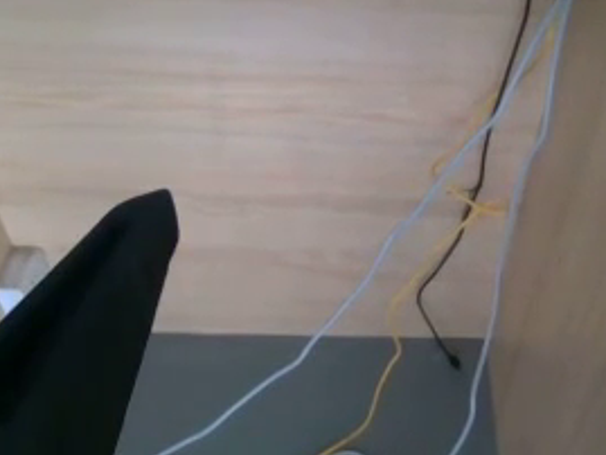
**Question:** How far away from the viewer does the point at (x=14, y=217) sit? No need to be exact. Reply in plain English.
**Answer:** The point at (x=14, y=217) lies at roughly 1147 mm from the camera.

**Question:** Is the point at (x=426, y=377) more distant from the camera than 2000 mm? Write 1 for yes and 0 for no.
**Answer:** 0

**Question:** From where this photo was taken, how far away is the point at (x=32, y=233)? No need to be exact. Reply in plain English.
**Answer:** The depth of the point at (x=32, y=233) is 1168 mm.

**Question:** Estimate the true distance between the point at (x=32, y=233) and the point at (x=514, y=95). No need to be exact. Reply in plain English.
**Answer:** The distance separating the point at (x=32, y=233) and the point at (x=514, y=95) is roughly 713 mm.

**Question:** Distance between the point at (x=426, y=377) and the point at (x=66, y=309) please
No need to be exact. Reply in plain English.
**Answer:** Measured in 3D, the distance from the point at (x=426, y=377) to the point at (x=66, y=309) is 1153 mm.

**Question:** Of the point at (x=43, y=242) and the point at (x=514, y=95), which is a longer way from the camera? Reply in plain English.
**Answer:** As for the point at (x=43, y=242) and the point at (x=514, y=95), the farther away is the point at (x=43, y=242).

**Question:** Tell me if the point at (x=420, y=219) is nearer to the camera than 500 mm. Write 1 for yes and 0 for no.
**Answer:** 0

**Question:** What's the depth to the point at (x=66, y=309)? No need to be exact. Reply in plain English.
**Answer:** The picture puts the point at (x=66, y=309) at a depth of 104 mm.

